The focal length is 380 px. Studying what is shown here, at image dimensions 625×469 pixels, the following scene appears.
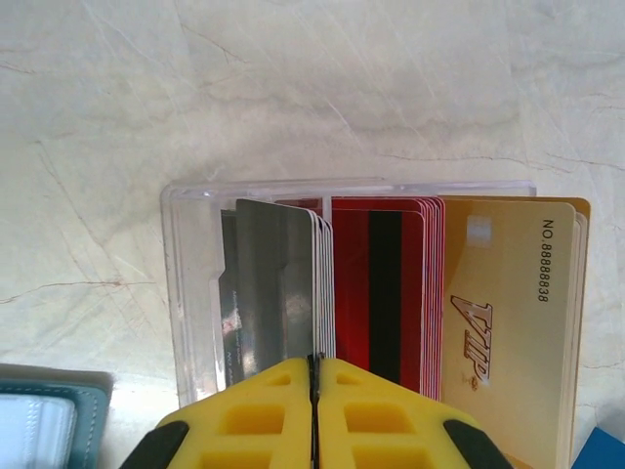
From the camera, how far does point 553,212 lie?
4.32 inches

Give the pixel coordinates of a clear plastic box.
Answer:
(192,294)

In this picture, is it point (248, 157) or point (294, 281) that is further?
point (248, 157)

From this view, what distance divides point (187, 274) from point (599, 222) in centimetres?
22.5

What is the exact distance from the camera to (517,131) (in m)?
0.193

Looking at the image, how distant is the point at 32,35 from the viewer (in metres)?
0.131

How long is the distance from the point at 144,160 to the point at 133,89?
2.6cm

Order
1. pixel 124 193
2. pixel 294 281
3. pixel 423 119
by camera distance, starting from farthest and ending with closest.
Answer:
1. pixel 423 119
2. pixel 124 193
3. pixel 294 281

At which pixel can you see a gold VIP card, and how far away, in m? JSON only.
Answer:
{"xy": [508, 313], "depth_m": 0.123}

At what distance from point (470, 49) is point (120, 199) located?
0.555 feet

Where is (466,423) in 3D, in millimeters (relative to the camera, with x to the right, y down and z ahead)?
(26, 31, 62)

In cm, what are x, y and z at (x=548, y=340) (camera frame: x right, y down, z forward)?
(7.3, 3.2, 11.5)

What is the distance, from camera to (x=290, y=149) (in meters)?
0.162

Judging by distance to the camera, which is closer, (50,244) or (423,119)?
(50,244)

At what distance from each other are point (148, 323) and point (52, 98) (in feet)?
0.298

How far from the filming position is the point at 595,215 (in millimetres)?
216

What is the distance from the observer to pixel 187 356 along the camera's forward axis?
160 mm

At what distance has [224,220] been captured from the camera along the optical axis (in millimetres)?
156

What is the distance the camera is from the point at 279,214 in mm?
110
